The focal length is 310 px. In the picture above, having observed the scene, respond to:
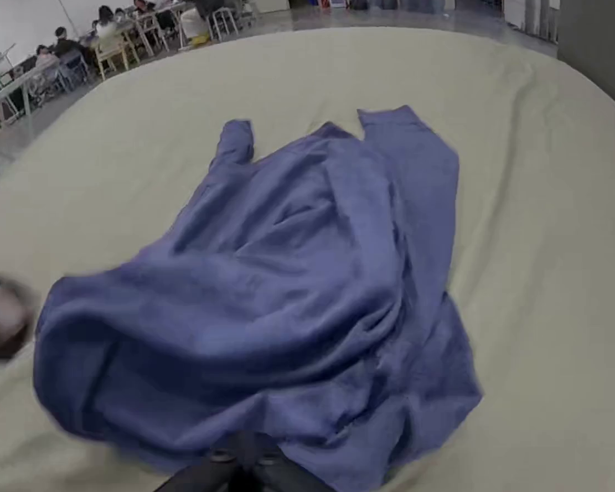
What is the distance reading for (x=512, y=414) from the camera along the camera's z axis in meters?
0.171

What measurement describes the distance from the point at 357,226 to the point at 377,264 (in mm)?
52

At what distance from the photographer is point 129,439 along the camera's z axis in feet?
0.506

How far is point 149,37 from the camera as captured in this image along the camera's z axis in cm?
441.5

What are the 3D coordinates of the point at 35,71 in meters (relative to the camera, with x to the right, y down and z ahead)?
(-1.057, -0.825, 0.865)

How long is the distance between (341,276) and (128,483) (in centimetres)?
22.3

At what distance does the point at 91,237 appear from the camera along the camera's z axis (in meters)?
0.345

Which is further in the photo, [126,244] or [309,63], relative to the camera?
[309,63]

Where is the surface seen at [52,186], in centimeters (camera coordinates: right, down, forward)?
(-49.9, -14.9, 49.1)

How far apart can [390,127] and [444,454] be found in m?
0.393

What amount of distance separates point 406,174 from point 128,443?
1.193ft

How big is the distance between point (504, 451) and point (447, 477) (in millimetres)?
45

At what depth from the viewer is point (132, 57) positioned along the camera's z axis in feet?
14.281

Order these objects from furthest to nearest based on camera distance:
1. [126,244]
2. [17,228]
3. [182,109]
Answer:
1. [182,109]
2. [17,228]
3. [126,244]

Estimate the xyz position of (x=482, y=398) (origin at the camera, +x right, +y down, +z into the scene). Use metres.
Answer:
(0.127, 0.096, 0.182)

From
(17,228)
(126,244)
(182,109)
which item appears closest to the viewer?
(126,244)

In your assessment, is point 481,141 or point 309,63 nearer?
point 481,141

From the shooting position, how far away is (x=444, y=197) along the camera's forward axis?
12.37 inches

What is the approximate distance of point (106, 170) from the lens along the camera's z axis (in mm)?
469

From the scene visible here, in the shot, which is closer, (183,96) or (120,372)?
(120,372)

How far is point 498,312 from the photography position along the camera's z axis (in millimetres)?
224

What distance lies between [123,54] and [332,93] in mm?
5329

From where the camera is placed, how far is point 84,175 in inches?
18.90
